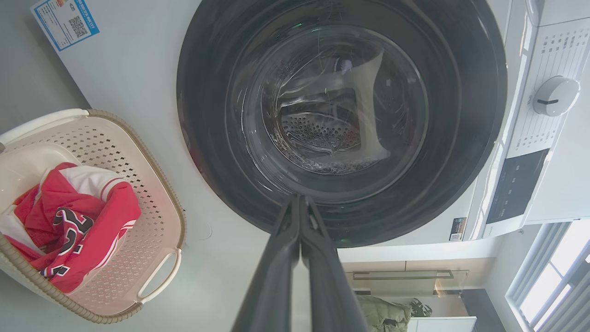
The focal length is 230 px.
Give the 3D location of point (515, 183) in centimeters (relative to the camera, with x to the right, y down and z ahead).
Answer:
(32.5, 3.1, 32.0)

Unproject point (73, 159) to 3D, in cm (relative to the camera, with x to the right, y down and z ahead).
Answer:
(-34.1, -0.5, 32.8)

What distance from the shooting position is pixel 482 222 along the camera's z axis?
1.160 ft

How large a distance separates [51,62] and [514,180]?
0.689 metres

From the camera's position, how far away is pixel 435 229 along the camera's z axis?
370 millimetres

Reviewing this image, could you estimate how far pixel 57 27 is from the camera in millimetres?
269

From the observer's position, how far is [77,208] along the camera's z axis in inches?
11.35

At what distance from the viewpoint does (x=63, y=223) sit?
0.879ft

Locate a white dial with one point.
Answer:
(555, 94)

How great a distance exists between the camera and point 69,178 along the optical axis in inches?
11.84

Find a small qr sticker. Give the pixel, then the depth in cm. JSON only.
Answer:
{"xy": [457, 228], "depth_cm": 36.4}

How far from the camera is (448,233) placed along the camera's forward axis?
0.370 meters

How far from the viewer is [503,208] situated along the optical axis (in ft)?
1.118

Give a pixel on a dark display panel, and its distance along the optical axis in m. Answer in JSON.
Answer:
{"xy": [516, 184], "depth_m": 0.320}
